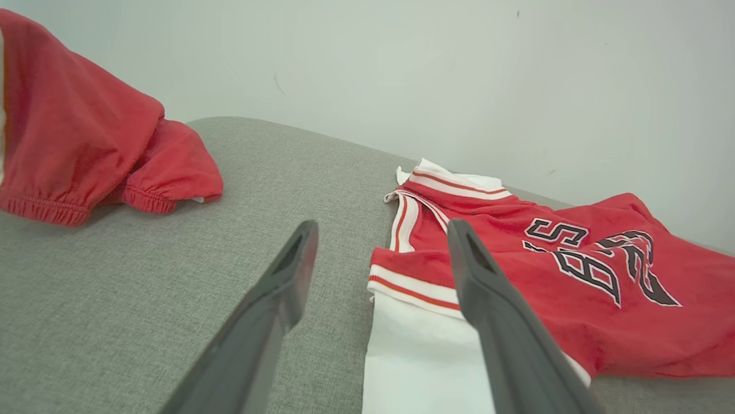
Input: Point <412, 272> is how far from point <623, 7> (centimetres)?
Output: About 57 centimetres.
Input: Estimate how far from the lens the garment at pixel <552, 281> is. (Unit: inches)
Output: About 9 inches.
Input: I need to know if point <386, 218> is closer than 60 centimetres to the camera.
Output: Yes.
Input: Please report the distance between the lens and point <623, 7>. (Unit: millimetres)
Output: About 468 millimetres.
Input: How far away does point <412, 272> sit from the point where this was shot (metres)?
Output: About 0.20 metres.
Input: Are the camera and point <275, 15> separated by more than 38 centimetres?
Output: Yes.
